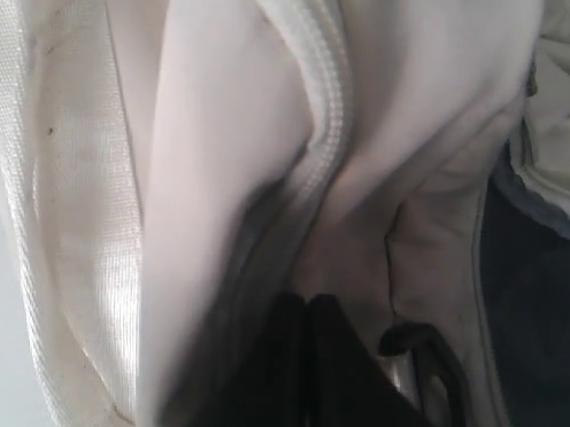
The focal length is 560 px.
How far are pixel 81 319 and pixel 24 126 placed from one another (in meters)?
0.058

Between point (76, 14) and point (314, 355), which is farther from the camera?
point (76, 14)

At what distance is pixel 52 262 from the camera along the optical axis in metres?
0.167

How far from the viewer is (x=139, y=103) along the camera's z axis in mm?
163

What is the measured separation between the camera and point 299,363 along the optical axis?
0.298 feet

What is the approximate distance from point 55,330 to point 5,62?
0.076m

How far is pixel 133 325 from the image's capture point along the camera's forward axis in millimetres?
173

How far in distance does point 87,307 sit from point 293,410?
0.111 meters

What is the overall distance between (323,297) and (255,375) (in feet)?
0.104

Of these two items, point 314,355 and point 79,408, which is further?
point 79,408

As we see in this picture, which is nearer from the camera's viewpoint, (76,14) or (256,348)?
(256,348)

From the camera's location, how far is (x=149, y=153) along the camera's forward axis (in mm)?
165

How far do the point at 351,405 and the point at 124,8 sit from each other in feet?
0.429

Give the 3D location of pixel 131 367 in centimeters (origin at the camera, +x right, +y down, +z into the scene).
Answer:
(-4.6, 4.6, 17.4)

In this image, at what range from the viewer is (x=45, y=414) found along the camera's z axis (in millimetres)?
193

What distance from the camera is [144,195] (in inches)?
6.54

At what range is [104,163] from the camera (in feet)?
0.544

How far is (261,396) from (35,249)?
10.7cm

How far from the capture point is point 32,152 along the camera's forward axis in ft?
0.523

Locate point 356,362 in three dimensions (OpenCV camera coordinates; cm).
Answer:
(1.1, 2.3, 8.9)

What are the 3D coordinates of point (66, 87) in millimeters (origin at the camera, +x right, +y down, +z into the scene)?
(-62, -36, 161)
